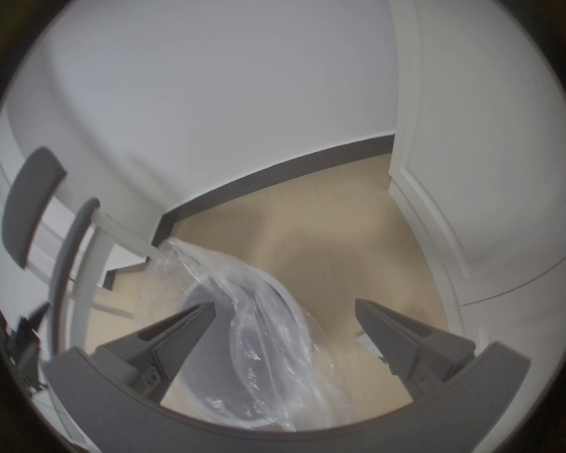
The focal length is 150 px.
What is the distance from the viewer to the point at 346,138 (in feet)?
1.650

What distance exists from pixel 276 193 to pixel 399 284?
53.2 centimetres

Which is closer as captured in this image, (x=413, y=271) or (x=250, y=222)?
(x=413, y=271)

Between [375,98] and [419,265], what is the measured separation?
540 millimetres

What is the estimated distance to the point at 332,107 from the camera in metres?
0.407

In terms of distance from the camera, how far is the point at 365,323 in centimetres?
7.6

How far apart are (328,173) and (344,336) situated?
562 millimetres

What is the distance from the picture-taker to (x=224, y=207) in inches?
27.57

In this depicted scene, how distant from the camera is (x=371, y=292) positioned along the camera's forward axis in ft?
1.086

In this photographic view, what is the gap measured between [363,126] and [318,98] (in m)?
0.200

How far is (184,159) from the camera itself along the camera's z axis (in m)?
0.502

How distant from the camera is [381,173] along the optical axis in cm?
50.6

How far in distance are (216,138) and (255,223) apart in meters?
0.344

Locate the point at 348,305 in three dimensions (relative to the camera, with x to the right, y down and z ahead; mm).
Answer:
(161, 194, 334)

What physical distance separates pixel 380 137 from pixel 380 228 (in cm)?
37.8

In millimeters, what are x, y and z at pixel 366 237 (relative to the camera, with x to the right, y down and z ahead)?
(240, 31, 409)

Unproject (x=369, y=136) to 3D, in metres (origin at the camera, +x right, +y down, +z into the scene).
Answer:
(0.334, -0.351, 0.492)

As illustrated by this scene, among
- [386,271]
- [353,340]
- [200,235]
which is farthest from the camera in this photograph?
[200,235]

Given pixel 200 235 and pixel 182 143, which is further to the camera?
pixel 200 235

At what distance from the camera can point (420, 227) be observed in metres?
0.313

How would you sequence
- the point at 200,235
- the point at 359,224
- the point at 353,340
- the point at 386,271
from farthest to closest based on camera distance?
the point at 200,235 > the point at 359,224 > the point at 386,271 > the point at 353,340

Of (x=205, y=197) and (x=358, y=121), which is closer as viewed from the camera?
(x=358, y=121)

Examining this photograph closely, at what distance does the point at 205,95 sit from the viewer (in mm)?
338
